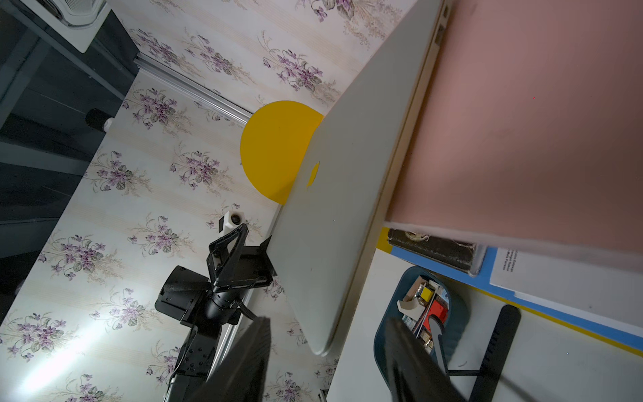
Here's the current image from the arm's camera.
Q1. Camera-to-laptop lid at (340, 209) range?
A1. around 14.6 centimetres

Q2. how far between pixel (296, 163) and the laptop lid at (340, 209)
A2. around 34.4 centimetres

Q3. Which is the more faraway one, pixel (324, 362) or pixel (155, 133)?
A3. pixel (324, 362)

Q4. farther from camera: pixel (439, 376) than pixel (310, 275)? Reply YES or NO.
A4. NO

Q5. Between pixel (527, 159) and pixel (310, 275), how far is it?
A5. around 11.8 centimetres

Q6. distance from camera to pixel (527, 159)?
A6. around 6.4 centimetres

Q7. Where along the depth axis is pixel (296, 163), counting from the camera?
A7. around 47.5 centimetres

